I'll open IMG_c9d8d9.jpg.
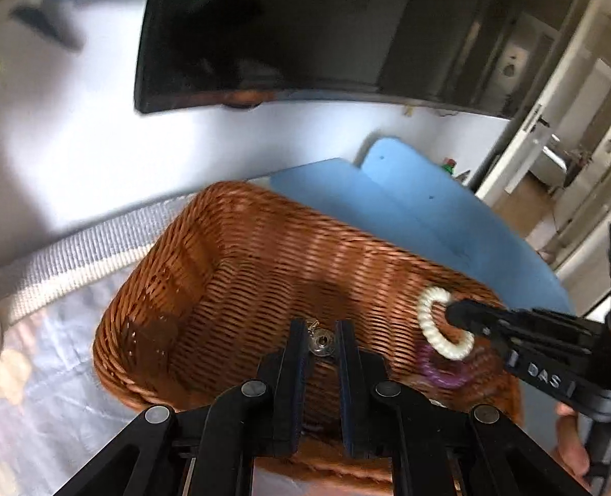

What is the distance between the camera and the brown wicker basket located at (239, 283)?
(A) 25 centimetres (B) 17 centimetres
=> (A)
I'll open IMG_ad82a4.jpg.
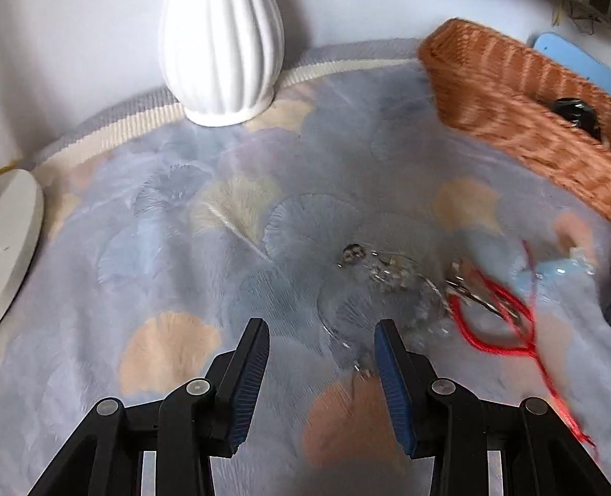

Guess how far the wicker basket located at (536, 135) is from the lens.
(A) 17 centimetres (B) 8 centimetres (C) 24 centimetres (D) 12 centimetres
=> (A)
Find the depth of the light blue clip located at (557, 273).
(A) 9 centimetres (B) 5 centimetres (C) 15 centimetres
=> (C)
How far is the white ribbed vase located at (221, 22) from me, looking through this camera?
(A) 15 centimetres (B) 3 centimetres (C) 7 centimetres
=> (A)
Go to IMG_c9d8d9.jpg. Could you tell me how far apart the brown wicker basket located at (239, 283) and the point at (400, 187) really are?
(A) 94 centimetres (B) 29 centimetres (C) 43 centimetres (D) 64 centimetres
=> (B)
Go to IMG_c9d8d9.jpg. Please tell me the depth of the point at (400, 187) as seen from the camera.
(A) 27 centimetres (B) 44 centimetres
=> (B)
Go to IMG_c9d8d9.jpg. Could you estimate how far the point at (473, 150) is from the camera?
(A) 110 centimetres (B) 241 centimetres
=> (A)
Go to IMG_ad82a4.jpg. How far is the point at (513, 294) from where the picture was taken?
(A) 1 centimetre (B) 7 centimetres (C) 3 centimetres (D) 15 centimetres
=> (D)
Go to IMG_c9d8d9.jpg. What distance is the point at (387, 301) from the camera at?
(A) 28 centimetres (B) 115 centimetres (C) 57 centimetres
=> (A)
